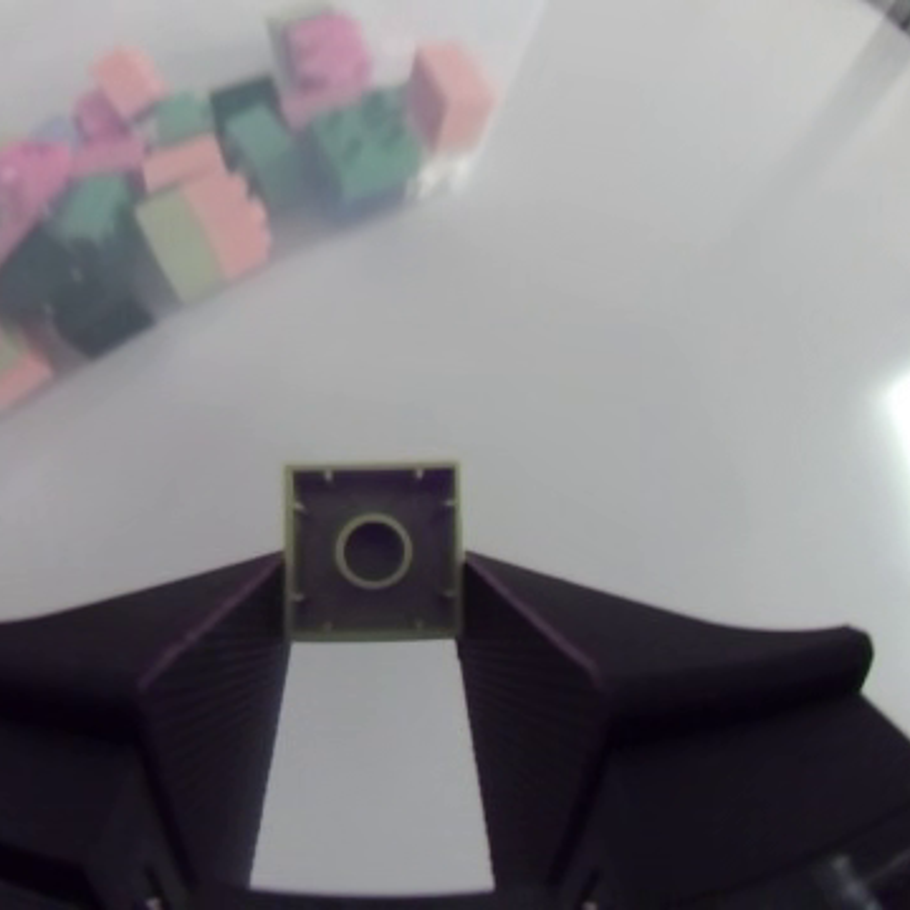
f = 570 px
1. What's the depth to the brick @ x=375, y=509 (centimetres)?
Looks like 10.2 centimetres.
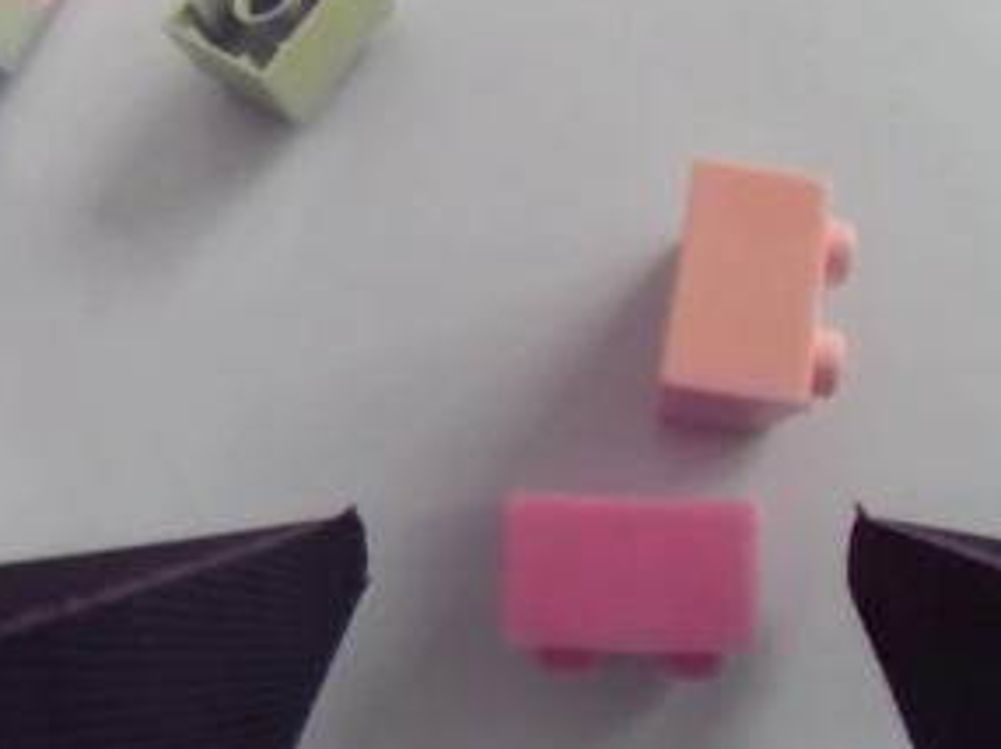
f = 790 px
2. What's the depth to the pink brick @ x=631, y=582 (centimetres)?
Looks like 9.3 centimetres.
